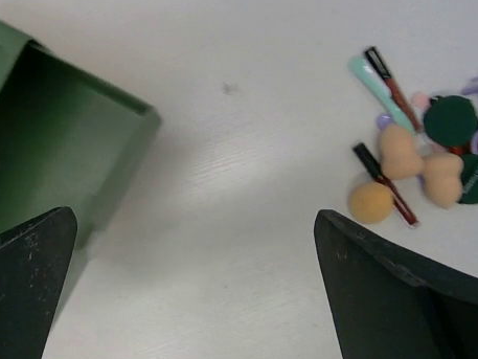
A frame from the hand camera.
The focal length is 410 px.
Operator: Q: lateral offset of the round tan sponge from the end effector's fingertips.
Options: left 6.4 inches | right 6.4 inches
Robot: right 6.4 inches
Operator: In gripper-forward terms, how far away is the round tan sponge from the tips?
Options: 3.3 inches | 5.9 inches | 1.8 inches
Robot: 5.9 inches
